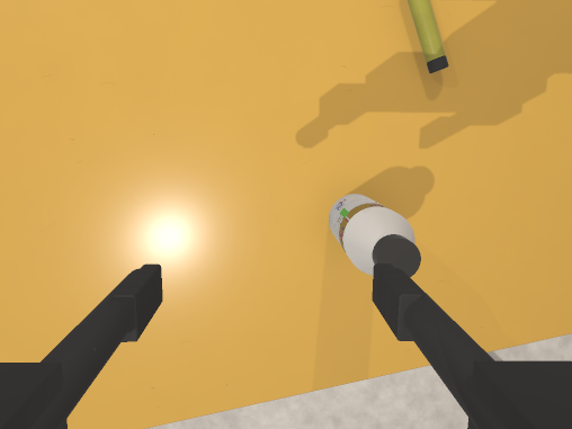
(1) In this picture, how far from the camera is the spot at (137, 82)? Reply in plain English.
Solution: The depth of the spot at (137, 82) is 38.1 cm.
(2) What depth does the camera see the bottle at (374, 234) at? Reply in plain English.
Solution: In this image, the depth of the bottle at (374, 234) is roughly 28.6 cm.
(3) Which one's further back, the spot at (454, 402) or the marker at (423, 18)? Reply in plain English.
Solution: Of the spot at (454, 402) and the marker at (423, 18), the more remote from the camera is the spot at (454, 402).
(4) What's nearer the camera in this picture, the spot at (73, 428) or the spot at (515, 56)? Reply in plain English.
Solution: Looking at the spot at (73, 428) and the spot at (515, 56), what sits nearer the lens is the spot at (515, 56).
